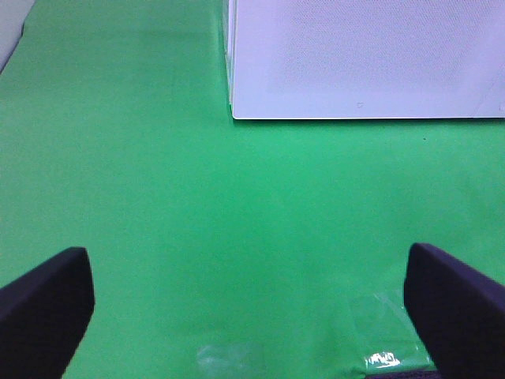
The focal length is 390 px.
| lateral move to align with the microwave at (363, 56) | right: 132 millimeters |
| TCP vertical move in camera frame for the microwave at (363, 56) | up |
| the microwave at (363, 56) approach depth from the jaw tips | 356 millimeters |
